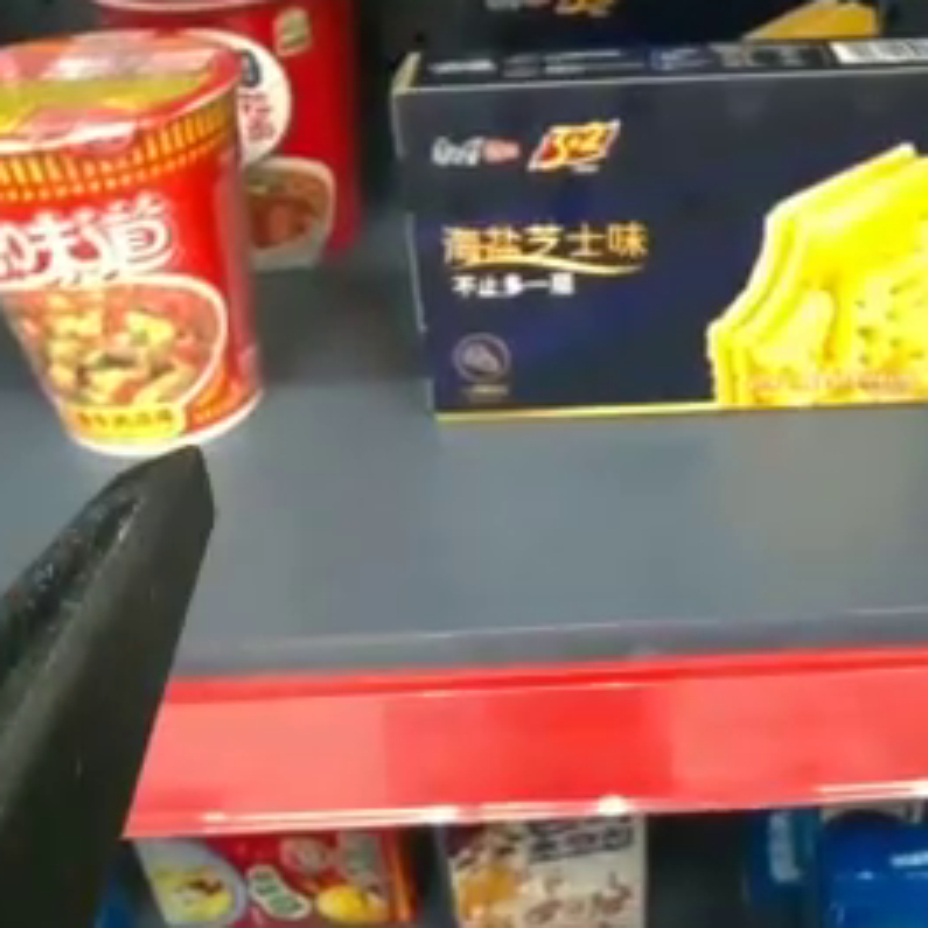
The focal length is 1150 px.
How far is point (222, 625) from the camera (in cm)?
29.3
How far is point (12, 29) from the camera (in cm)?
45.7
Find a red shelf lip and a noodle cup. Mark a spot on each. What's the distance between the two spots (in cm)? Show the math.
Red shelf lip: pixel (604, 737), depth ≈ 28.7 cm
Noodle cup: pixel (92, 236), depth ≈ 30.1 cm
Difference in the image plane ≈ 18.6 cm
Depth difference = 30.1 - 28.7 = 1.4 cm
Straight-line distance = √(difference in the image plane² + depth difference²) = √(18.6² + 1.4²) = 18.7 cm
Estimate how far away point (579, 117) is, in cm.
30.5
